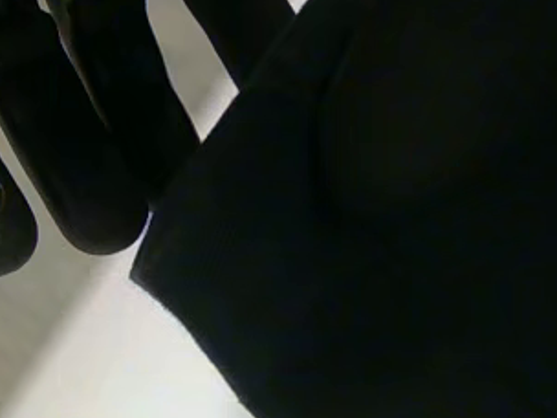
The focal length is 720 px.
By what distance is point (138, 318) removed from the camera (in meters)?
0.591

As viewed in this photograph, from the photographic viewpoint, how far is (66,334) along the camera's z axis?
65.4 centimetres

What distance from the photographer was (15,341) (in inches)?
25.56

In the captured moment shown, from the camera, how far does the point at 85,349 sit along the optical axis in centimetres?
61.5

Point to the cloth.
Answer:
(508, 275)

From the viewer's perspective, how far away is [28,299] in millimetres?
651

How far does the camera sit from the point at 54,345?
2.165 ft

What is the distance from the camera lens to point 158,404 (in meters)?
0.506
